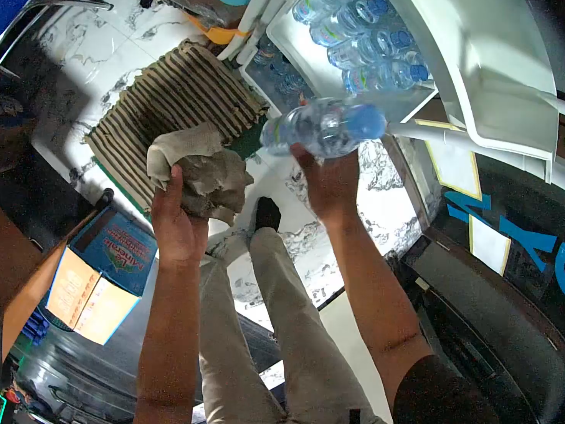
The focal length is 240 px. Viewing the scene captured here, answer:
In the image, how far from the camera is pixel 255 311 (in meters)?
1.163

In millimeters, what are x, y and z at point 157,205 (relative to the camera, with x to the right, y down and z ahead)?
(-161, -10, 277)

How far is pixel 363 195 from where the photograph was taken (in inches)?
42.56

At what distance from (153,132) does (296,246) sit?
0.769m

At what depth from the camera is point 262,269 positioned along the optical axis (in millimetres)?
809

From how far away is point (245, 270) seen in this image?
1049mm

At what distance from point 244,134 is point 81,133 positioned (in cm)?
64.2

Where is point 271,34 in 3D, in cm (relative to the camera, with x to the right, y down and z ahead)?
(-0.5, -33.5, 35.2)

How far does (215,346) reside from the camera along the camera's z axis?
0.567m

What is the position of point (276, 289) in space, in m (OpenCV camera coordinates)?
(-0.015, 0.243, 0.711)

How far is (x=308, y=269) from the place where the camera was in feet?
3.749

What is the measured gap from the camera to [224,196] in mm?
327

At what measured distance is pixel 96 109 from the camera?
61.2cm

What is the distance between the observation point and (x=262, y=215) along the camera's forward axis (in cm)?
95.4
